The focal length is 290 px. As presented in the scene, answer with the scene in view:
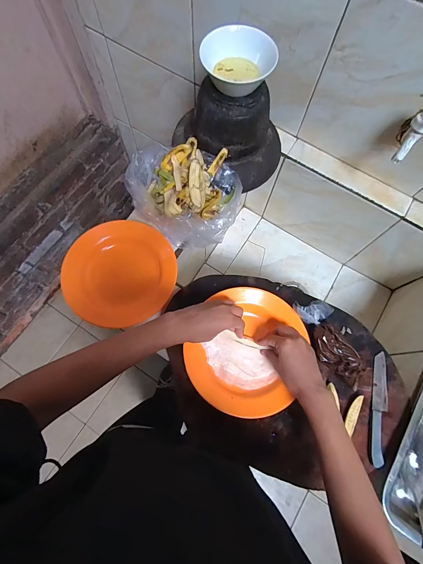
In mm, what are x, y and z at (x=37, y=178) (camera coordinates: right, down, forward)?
(-597, -353, 993)

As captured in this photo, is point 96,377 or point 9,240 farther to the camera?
point 9,240

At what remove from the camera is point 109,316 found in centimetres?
55.7

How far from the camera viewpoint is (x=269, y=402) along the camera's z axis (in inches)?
18.56

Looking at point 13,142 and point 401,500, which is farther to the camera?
point 13,142

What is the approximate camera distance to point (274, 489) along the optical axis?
46.00 inches

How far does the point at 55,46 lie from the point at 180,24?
0.460m

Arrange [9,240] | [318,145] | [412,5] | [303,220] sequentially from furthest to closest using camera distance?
[9,240] > [303,220] > [318,145] > [412,5]

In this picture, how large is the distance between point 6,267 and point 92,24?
2.627 feet

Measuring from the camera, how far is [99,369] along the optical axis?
34.6 cm

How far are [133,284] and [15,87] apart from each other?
0.729 metres

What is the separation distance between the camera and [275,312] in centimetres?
52.9

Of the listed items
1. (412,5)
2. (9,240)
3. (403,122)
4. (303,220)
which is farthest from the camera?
(9,240)

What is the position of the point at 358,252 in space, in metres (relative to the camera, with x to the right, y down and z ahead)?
(0.418, -0.083, 0.824)

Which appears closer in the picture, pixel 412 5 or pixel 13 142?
pixel 412 5

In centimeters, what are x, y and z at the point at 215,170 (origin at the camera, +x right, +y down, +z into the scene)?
(0.8, -23.1, 60.2)

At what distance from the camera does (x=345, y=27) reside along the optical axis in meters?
0.472

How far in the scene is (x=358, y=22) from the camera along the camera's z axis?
455mm

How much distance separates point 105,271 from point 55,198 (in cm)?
66.9

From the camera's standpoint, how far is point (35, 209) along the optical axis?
1.004m

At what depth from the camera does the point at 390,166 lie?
625 millimetres

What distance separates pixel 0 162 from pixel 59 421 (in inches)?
37.35

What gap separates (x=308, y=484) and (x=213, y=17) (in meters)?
0.868
